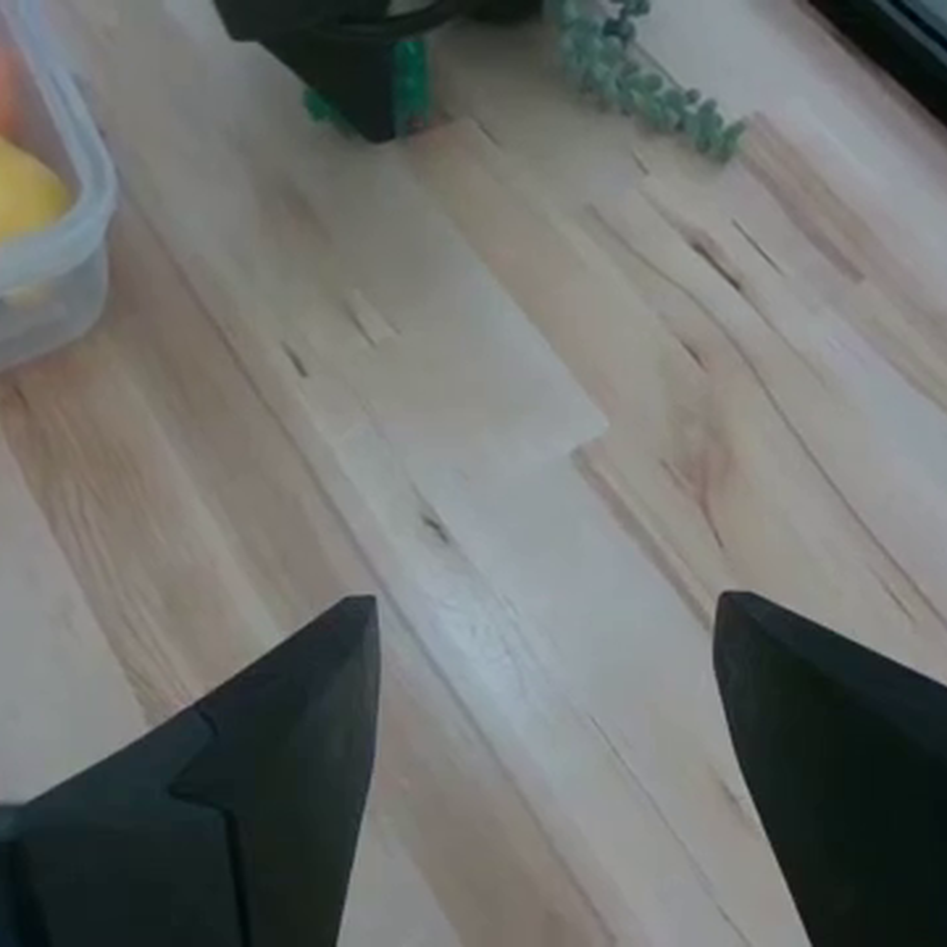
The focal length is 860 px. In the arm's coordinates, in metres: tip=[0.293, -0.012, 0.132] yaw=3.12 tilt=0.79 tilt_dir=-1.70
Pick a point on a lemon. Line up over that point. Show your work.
Lemon: at (1, 195)
Spot straight below the gripper: (450, 755)
Gap right in the image: about -0.145 m
Gap up in the image: about 0.159 m
Image right, in the arm's axes = (cos(yaw), sin(yaw)) = (cos(3.12), sin(3.12)) = (-1.000, 0.022)
Image up, in the arm's axes = (-sin(yaw), cos(yaw)) = (-0.022, -1.000)
Move = gap right * image right + gap up * image up = -0.145 * (-1.000, 0.022) + 0.159 * (-0.022, -1.000) = (0.142, -0.162) m
Target = tip + move = (0.293, -0.012) + (0.142, -0.162) = (0.435, -0.174) m
Length of the move = sqrt(0.142^2 + (-0.162)^2) = 0.215 m
Lined up before moving (within 0.02 m)? 0.215 >= 0.02, so no
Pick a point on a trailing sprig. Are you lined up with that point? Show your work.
Trailing sprig: at (614, 80)
Spot straight below the gripper: (450, 755)
Gap right in the image: about 0.065 m
Gap up in the image: about 0.271 m
Image right, in the arm's axes = (cos(yaw), sin(yaw)) = (cos(3.12), sin(3.12)) = (-1.000, 0.022)
Image up, in the arm's axes = (-sin(yaw), cos(yaw)) = (-0.022, -1.000)
Move = gap right * image right + gap up * image up = 0.065 * (-1.000, 0.022) + 0.271 * (-0.022, -1.000) = (-0.071, -0.270) m
Target = tip + move = (0.293, -0.012) + (-0.071, -0.270) = (0.222, -0.282) m
Length of the move = sqrt((-0.071)^2 + (-0.270)^2) = 0.279 m
Lined up (within 0.02 m)? 0.279 >= 0.02, so no
